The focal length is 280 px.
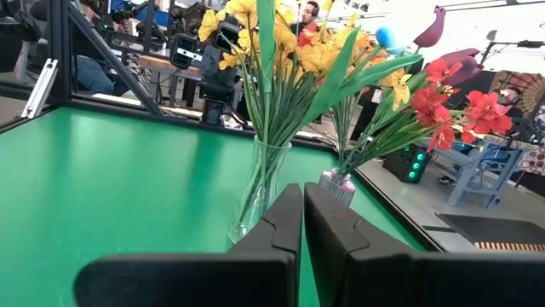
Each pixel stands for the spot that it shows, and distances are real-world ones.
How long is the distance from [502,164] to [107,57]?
3.71 m

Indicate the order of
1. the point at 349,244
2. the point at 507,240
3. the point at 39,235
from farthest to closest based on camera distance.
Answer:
the point at 507,240 > the point at 39,235 > the point at 349,244

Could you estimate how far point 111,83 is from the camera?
2041mm

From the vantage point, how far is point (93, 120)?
2.006 feet

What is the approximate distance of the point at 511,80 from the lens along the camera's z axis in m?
3.11

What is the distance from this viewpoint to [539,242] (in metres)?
2.59

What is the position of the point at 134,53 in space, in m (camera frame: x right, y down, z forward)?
(-0.928, -0.668, 1.859)

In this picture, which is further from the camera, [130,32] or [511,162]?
[511,162]

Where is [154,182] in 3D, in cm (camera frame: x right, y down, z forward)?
(-18.8, 5.0, 44.2)

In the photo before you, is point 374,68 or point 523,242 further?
point 523,242

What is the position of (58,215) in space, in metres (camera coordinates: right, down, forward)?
(-0.256, 0.077, 0.327)

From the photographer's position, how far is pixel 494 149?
2787 mm

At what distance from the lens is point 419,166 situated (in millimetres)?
3210

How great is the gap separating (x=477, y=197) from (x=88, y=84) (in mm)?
4063

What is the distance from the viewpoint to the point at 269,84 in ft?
0.94

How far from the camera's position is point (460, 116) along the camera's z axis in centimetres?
33.7

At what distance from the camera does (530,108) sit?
114.57 inches

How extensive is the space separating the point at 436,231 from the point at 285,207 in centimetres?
270.1

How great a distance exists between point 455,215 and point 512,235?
0.51 meters

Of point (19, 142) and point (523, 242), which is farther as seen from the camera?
point (523, 242)

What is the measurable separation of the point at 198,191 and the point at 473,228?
2.95m

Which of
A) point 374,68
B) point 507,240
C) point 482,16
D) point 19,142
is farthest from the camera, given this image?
point 482,16

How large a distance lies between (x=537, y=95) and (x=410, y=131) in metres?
3.67
